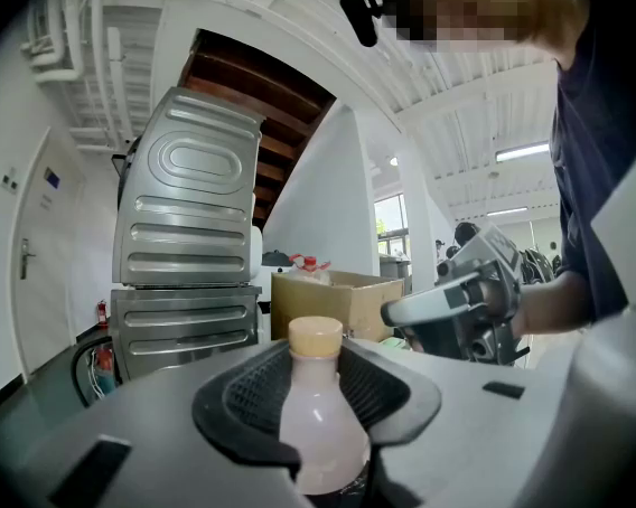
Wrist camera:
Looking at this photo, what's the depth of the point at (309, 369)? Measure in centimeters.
9.3 cm
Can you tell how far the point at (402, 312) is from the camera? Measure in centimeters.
14.1 cm
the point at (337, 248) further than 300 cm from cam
no
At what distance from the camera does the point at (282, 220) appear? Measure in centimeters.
205.4 cm
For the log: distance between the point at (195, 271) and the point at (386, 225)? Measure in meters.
4.153 m
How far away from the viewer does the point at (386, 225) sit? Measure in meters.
3.986 m
